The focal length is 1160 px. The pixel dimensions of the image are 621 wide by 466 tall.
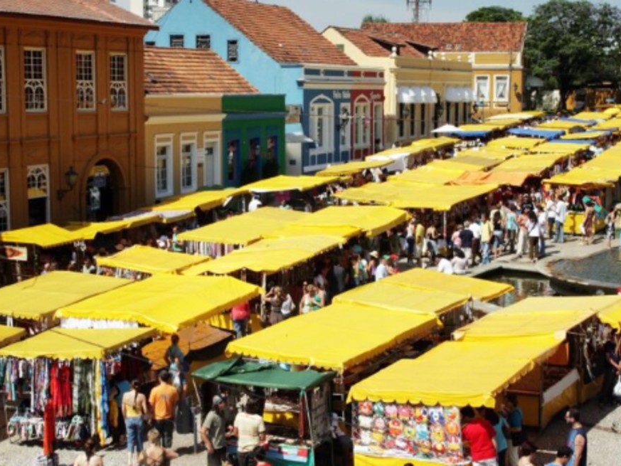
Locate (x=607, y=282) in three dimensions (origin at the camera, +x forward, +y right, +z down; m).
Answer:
(25.12, 6.47, 1.09)

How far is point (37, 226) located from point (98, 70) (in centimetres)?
627

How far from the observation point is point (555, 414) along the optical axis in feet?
57.9

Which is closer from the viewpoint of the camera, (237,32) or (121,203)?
(121,203)

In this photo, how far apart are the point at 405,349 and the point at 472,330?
1.47 m

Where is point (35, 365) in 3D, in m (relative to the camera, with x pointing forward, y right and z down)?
(17.01, -3.98, 1.92)

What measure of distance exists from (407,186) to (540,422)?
1823 cm

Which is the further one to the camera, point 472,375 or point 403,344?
point 403,344

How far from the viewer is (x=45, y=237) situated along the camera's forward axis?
88.2 ft

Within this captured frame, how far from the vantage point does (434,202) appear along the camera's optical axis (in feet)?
102

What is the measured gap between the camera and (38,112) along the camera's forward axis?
3040 cm

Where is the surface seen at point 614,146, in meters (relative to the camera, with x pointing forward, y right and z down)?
(47.76, 12.61, -3.57)

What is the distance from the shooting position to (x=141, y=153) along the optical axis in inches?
1376

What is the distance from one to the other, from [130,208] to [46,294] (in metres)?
14.6

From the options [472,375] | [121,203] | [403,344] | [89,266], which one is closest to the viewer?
[472,375]

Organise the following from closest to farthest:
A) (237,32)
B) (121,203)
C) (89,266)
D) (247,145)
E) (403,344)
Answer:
(403,344) → (89,266) → (121,203) → (247,145) → (237,32)

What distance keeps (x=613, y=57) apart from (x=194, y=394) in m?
48.4

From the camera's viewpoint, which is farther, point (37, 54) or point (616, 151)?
point (616, 151)

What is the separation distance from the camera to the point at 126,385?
1729cm

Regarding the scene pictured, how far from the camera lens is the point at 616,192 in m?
41.3

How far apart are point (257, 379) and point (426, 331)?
3753 mm

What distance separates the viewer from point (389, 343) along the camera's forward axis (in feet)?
55.5

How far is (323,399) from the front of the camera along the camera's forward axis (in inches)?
622
